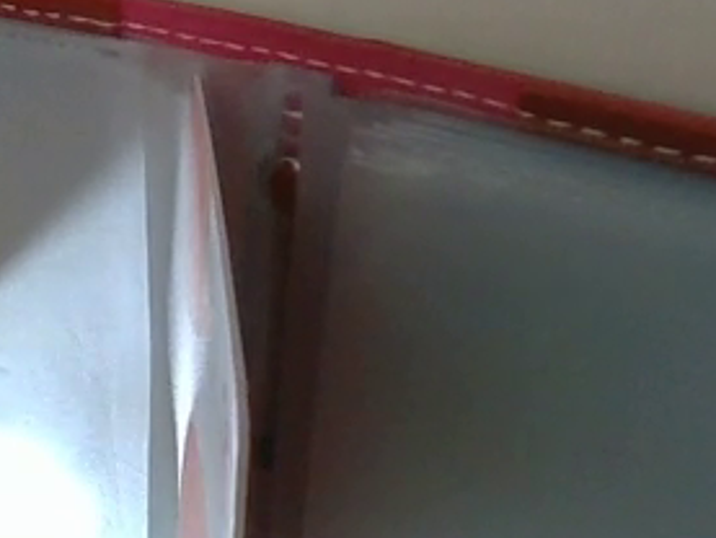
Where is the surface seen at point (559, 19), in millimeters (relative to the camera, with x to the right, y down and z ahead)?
(17, -21, 91)

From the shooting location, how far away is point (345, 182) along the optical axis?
0.337 ft

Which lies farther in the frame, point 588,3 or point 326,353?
point 326,353

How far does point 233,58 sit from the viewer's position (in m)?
0.102

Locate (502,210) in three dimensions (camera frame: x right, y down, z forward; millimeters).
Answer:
(13, -5, 97)

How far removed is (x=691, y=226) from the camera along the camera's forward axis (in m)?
0.091

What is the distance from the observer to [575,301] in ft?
0.323

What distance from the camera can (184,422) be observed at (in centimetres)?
12.2

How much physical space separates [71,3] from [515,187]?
0.166 feet

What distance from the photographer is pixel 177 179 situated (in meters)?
0.109

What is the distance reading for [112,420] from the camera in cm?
13.0

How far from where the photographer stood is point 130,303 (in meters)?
0.120

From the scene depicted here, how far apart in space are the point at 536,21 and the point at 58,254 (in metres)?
0.062

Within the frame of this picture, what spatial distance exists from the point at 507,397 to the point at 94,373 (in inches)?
2.11

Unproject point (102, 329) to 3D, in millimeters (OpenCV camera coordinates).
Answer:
(-32, 8, 124)

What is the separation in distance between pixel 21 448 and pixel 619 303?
0.088 metres

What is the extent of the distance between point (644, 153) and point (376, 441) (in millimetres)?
44

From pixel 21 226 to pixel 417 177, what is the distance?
5.1cm

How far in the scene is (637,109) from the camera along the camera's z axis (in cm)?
9.1

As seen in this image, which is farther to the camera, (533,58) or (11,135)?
(11,135)
